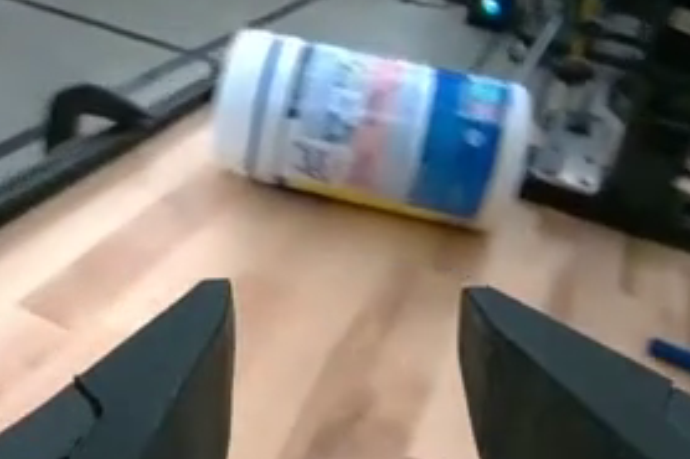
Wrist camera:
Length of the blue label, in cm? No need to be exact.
Around 9 centimetres.
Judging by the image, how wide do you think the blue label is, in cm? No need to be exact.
Around 5 centimetres.
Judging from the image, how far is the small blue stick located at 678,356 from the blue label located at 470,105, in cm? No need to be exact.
Around 20 centimetres.
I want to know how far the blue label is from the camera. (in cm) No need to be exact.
Around 54 centimetres.
